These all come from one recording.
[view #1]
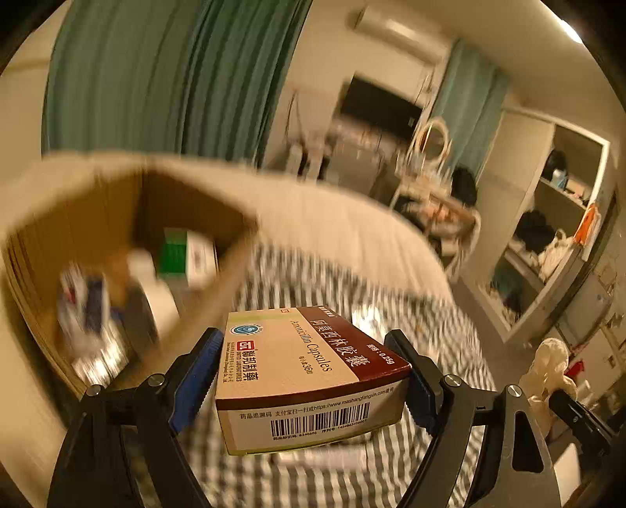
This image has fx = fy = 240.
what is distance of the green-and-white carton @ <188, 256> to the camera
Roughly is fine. 29 centimetres
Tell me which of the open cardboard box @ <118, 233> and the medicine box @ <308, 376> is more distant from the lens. the open cardboard box
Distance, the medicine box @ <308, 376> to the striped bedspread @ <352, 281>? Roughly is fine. 38 centimetres
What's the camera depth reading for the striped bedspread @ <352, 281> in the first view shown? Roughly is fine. 44 centimetres
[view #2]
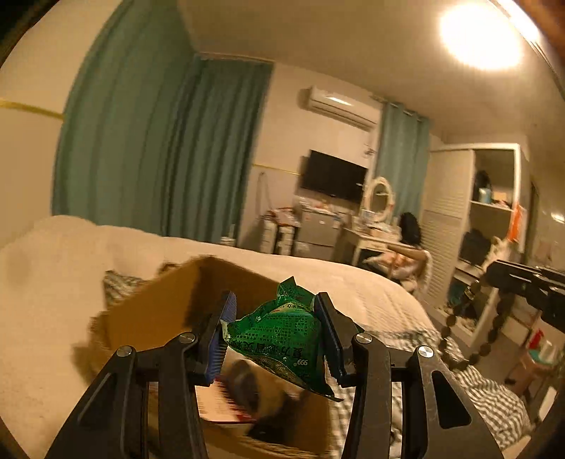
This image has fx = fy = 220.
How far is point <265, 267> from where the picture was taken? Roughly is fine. 61 centimetres
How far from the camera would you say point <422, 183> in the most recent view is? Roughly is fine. 232 centimetres
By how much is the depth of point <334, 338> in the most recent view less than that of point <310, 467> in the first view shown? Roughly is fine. 12 centimetres
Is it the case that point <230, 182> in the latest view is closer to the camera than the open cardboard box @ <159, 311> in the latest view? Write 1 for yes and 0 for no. 0
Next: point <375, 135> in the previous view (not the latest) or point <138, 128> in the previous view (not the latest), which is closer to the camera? point <138, 128> in the previous view (not the latest)
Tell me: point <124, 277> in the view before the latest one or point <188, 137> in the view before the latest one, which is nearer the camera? point <124, 277> in the view before the latest one
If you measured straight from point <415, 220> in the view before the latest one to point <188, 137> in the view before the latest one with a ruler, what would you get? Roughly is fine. 213 centimetres
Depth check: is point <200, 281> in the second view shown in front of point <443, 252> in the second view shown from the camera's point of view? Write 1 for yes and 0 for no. 1
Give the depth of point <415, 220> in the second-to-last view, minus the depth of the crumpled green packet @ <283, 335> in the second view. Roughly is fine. 161 centimetres
